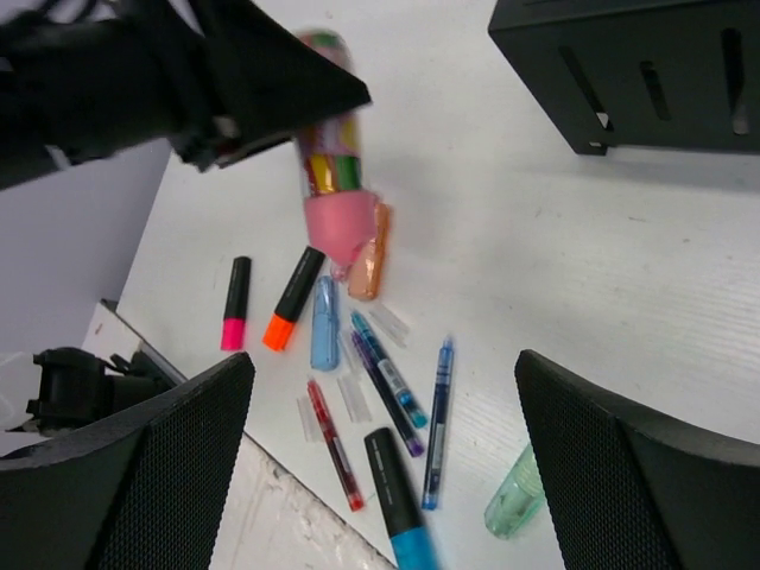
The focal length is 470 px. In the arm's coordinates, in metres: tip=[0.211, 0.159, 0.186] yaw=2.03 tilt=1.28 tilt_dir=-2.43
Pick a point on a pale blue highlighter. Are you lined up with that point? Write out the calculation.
Pale blue highlighter: pixel (325, 323)
Going straight down, the gripper lands at: (575, 391)
Gap right in the picture ≈ -0.202 m
Gap up in the picture ≈ 0.071 m
Picture right, in the arm's axes = (cos(yaw), sin(yaw)) = (cos(2.03), sin(2.03)) = (-0.443, 0.896)
Picture up, in the arm's axes = (-sin(yaw), cos(yaw)) = (-0.896, -0.443)
Move = gap right × picture right + gap up × picture up = -0.202 × (-0.443, 0.896) + 0.071 × (-0.896, -0.443) = (0.026, -0.212) m
New position = tip + move = (0.211, 0.159) + (0.026, -0.212) = (0.237, -0.053) m
Length of the move = √(0.026² + (-0.212)²) = 0.214 m
Lined up (within 0.02 m)? 0.214 ≥ 0.02, so no
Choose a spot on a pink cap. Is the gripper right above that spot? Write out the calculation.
Pink cap: pixel (341, 216)
Going straight down, the gripper lands at: (575, 391)
Gap right in the picture ≈ -0.077 m
Gap up in the picture ≈ 0.093 m
Picture right, in the arm's axes = (cos(yaw), sin(yaw)) = (cos(2.03), sin(2.03)) = (-0.443, 0.896)
Picture up, in the arm's axes = (-sin(yaw), cos(yaw)) = (-0.896, -0.443)
Move = gap right × picture right + gap up × picture up = -0.077 × (-0.443, 0.896) + 0.093 × (-0.896, -0.443) = (-0.049, -0.110) m
New position = tip + move = (0.211, 0.159) + (-0.049, -0.110) = (0.162, 0.049) m
Length of the move = √((-0.049)² + (-0.110)²) = 0.120 m
Lined up (within 0.02 m)? 0.120 ≥ 0.02, so no
